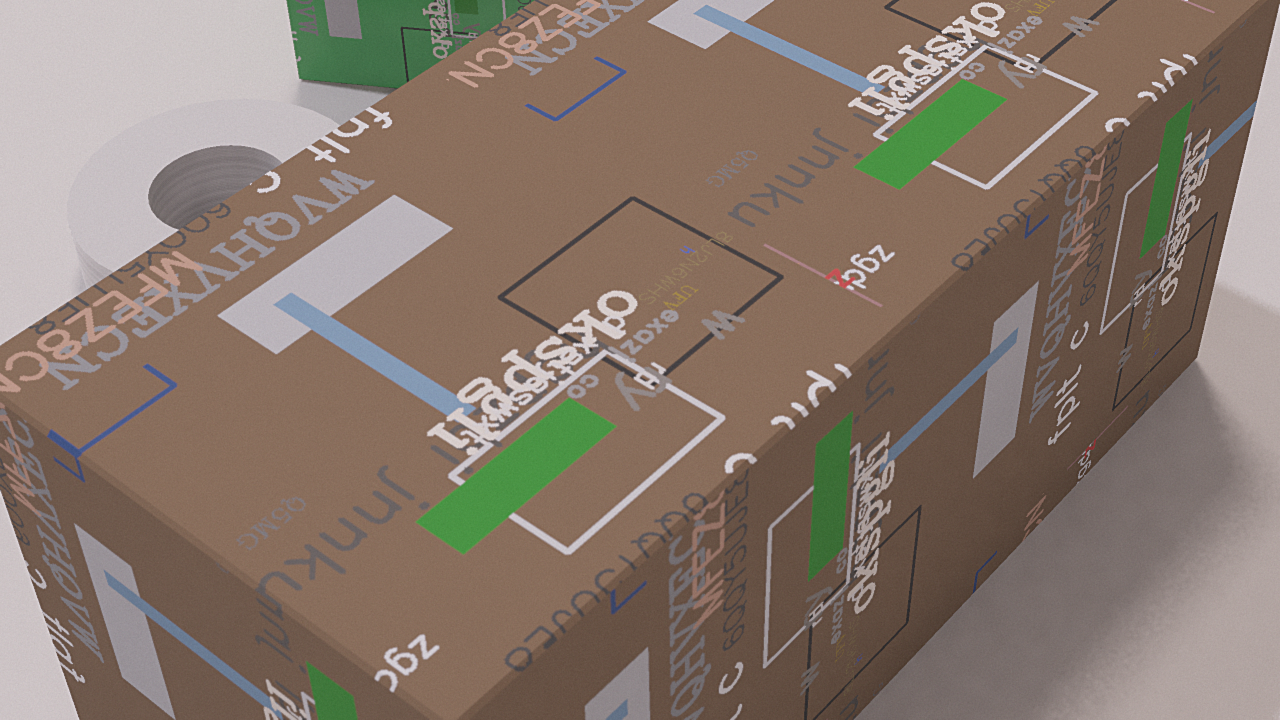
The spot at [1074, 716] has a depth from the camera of 38 cm.
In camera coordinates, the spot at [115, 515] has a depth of 30 cm.
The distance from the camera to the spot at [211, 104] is 49 cm.
